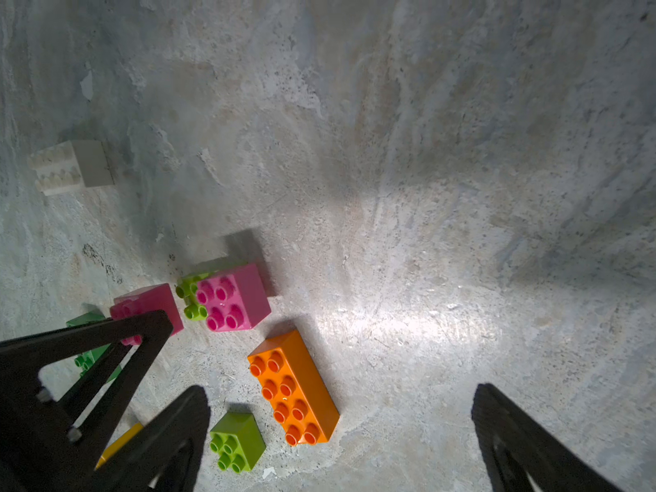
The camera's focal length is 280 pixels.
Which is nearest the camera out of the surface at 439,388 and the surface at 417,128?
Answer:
The surface at 417,128 is the nearer one.
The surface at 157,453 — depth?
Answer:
It's about 0.077m away.
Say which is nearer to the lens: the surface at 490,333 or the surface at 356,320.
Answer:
The surface at 490,333 is closer to the camera.
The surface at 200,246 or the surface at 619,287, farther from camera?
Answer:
My answer is the surface at 200,246.
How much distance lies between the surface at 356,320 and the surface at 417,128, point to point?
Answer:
0.101m or so.
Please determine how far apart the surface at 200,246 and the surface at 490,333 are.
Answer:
Roughly 0.191m.
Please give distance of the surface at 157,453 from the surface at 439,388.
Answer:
It comes to 0.133m.
